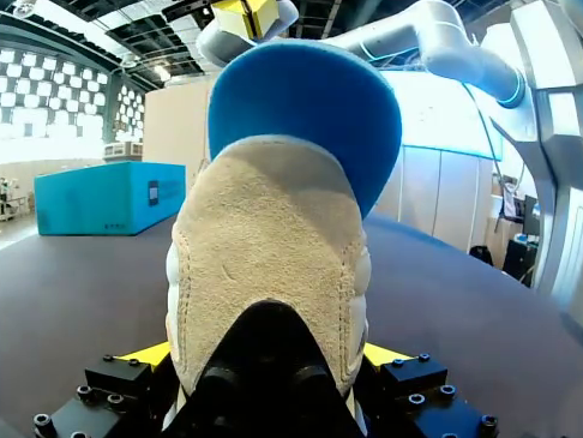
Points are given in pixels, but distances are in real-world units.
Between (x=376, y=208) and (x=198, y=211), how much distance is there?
2388 millimetres

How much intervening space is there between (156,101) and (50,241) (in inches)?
100.92

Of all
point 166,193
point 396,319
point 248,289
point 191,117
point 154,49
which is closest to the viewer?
point 248,289

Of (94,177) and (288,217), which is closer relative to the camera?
(288,217)

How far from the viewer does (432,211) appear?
2.388 meters

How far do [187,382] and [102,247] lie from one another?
1.255 ft

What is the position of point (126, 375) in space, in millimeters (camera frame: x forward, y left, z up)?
(59, 54, -51)

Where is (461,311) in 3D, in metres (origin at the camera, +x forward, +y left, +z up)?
(0.202, -0.174, -0.086)

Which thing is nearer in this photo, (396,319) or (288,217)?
(288,217)

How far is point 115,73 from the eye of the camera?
455.9cm

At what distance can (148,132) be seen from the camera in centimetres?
237.6

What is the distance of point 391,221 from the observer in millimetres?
680

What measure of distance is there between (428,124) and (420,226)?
1140 mm

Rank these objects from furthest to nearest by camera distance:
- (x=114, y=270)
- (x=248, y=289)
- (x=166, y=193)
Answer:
(x=166, y=193), (x=114, y=270), (x=248, y=289)

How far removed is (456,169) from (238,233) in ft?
9.398

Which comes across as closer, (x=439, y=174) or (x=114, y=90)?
(x=439, y=174)

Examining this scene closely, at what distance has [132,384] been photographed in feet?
0.185

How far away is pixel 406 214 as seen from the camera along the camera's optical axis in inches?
94.94

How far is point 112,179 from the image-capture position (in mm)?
382

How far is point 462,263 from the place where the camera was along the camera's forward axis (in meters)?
0.352

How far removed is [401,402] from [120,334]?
184 mm

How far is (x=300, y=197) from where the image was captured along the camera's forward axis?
3.47 inches

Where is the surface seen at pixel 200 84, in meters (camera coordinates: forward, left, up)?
(2.219, 0.879, 1.402)
